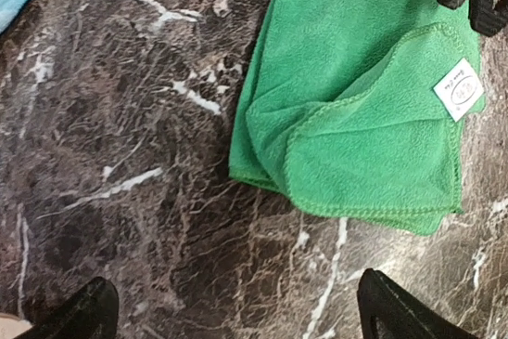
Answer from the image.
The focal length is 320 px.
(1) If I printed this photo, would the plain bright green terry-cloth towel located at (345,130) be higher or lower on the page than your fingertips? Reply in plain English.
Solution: In the photo, the plain bright green terry-cloth towel located at (345,130) appears higher than the fingertips.
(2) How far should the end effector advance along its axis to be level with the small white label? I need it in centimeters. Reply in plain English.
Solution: The remaining forward travel before the fingers are even with the small white label is 8.9 cm.
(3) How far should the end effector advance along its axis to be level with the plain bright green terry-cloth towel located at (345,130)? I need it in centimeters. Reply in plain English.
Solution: The remaining forward travel before the fingers are even with the plain bright green terry-cloth towel is 9.7 cm.
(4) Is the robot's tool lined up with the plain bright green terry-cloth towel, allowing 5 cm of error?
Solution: No
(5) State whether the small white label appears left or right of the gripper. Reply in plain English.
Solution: Horizontally, the small white label is offset from the gripper to the right.
